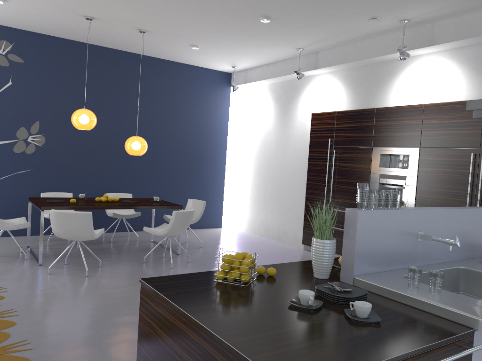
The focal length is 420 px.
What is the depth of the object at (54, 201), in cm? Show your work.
Edges: (45, 201), (64, 201)
Real span ~ 26.7 cm
Apparent span = 64 - 45 = 19 px
Distance = focal length * real span / apparent span = 420 * 26.7 / 19 = 590.2 cm
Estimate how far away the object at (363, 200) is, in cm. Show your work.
Edges: (363, 188), (361, 209)
Real span ~ 12.5 cm
Apparent span = sqrt((363 - 361)**2 + (209 - 188)**2) = 21 px
Distance = focal length * real span / apparent span = 420 * 12.5 / 21 = 250.0 cm
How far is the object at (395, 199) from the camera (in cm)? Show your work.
Edges: (396, 189), (394, 208)
Real span ~ 12.3 cm
Apparent span = sqrt((396 - 394)**2 + (208 - 189)**2) = 19 px
Distance = focal length * real span / apparent span = 420 * 12.3 / 19 = 271.9 cm
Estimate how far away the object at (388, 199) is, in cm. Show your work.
Edges: (388, 189), (387, 209)
Real span ~ 12.3 cm
Apparent span = sqrt((388 - 387)**2 + (209 - 189)**2) = 20 px
Distance = focal length * real span / apparent span = 420 * 12.3 / 20 = 258.3 cm
